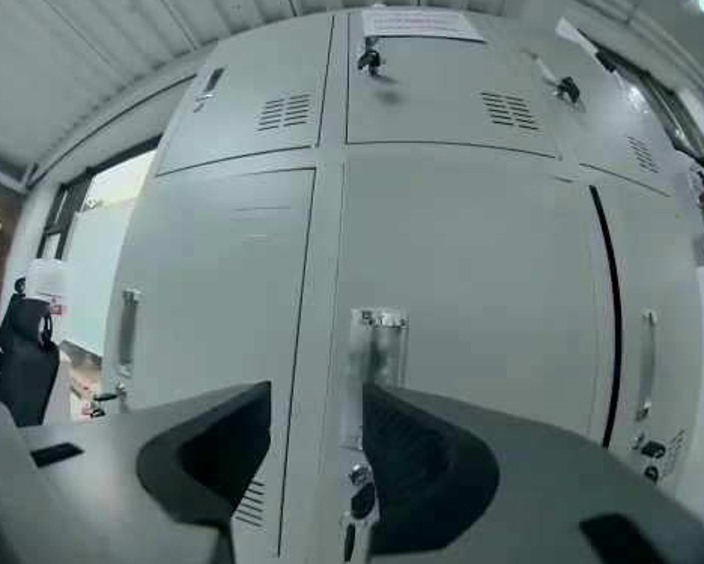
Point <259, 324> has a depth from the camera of 19.3 cm.
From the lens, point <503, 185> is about 20.4 cm away.
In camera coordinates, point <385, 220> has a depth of 20.5 cm.
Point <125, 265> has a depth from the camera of 21.9 cm.
